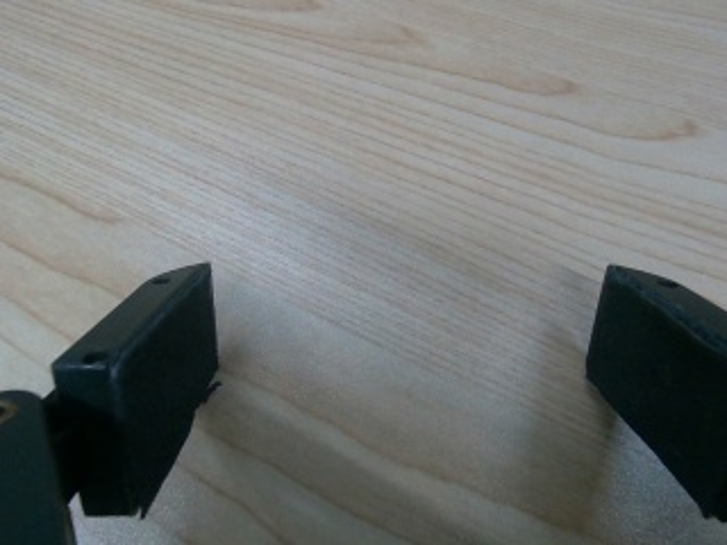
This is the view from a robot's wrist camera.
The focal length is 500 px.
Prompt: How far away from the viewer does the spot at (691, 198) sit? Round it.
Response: 12 cm.

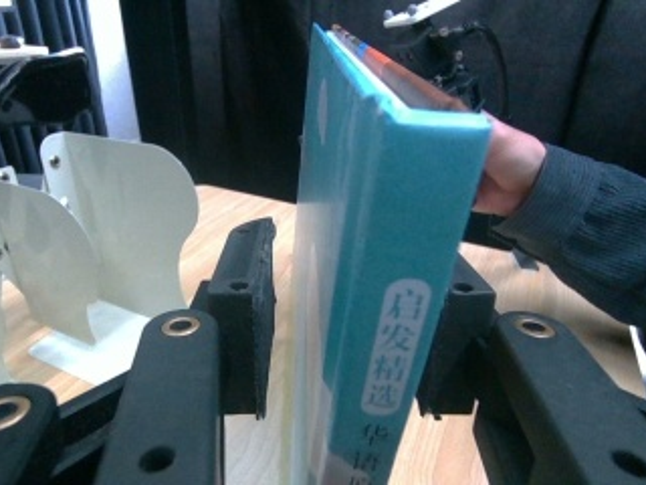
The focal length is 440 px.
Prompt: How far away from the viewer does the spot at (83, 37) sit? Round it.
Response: 204 cm.

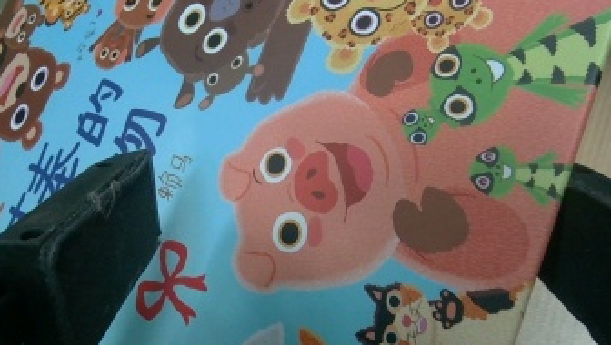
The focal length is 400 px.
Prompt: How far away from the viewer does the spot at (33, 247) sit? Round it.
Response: 6 cm.

